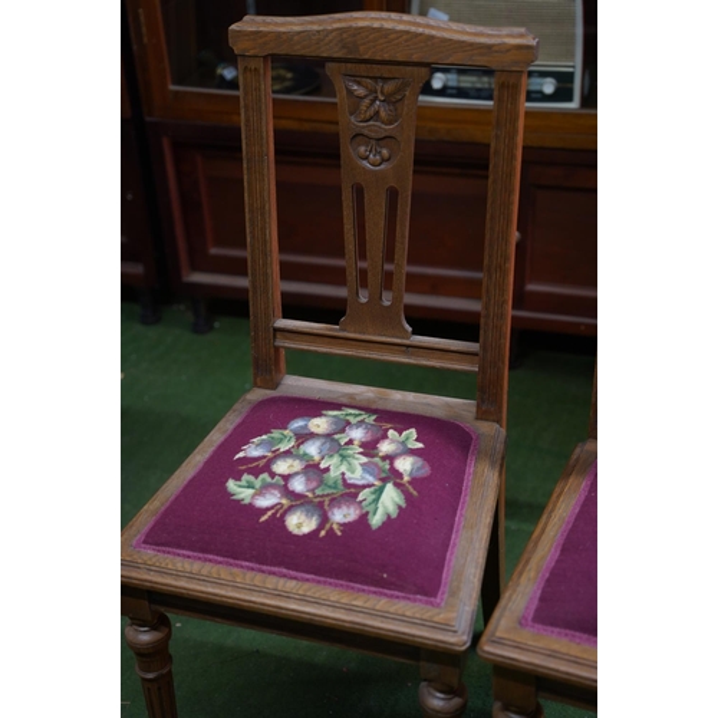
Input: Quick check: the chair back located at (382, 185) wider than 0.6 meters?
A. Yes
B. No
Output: B
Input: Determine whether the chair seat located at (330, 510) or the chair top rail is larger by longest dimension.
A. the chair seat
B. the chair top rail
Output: A
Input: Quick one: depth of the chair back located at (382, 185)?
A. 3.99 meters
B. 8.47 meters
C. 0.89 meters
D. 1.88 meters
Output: D
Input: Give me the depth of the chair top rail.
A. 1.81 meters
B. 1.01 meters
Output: A
